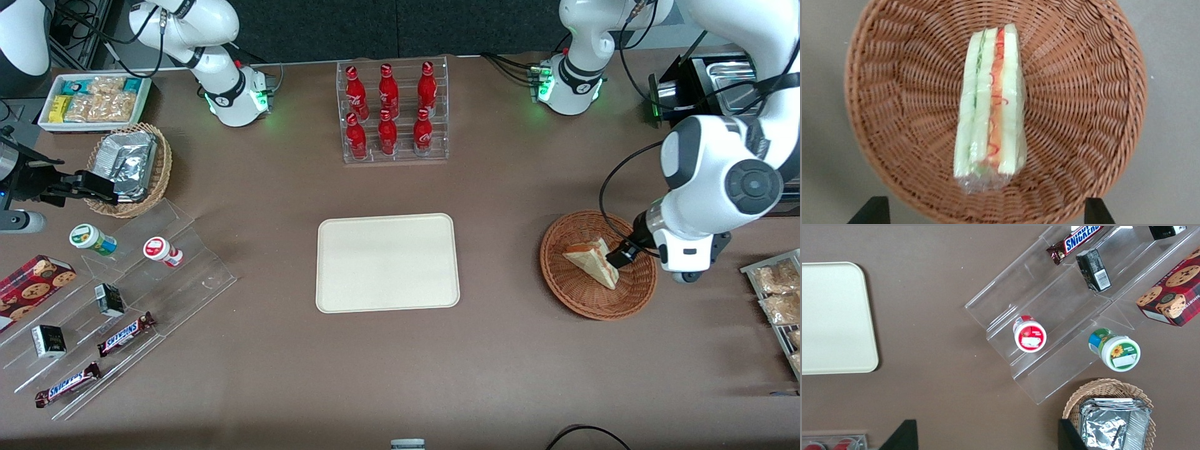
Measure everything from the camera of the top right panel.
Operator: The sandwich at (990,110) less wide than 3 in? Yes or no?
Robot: Yes.
